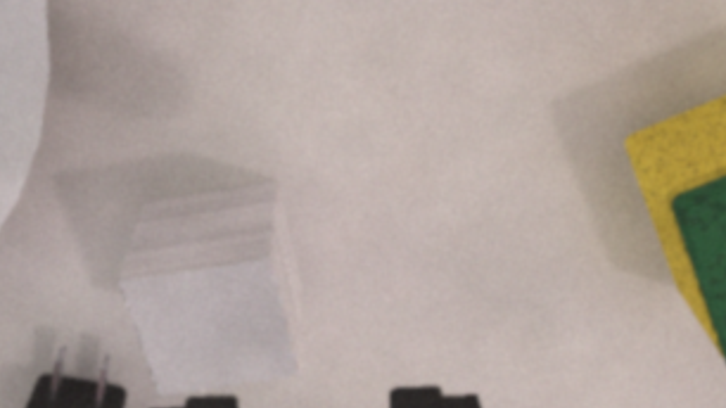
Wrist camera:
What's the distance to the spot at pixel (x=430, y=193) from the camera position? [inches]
about 8.6 in

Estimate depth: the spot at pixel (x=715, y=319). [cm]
about 19.7 cm

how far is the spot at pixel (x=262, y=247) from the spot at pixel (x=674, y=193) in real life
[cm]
about 9.3 cm

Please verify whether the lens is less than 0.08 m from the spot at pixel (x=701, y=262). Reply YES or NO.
NO

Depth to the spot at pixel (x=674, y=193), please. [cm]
about 18.6 cm

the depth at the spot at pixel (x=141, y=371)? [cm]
about 24.4 cm

